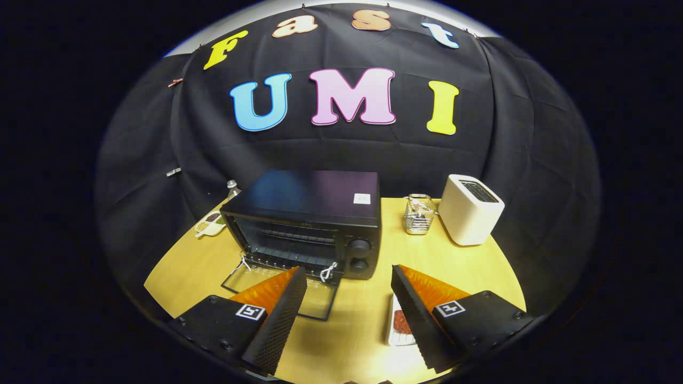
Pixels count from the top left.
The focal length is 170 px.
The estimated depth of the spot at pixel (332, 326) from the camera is 9.4 inches.
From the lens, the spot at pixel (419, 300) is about 3.2 inches away.
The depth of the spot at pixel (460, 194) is 16.1 inches.
